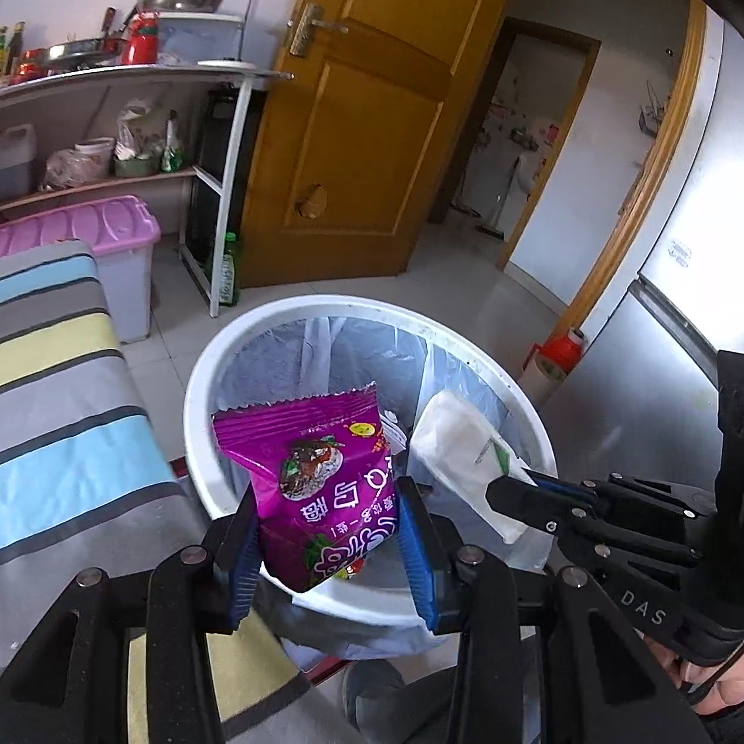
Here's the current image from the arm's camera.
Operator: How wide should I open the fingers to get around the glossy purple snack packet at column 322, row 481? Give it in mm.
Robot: 42 millimetres.
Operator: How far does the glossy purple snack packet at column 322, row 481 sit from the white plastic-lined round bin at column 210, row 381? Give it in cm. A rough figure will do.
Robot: 12 centimetres.
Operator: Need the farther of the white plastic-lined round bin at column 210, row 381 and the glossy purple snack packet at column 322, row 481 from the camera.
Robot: The white plastic-lined round bin.
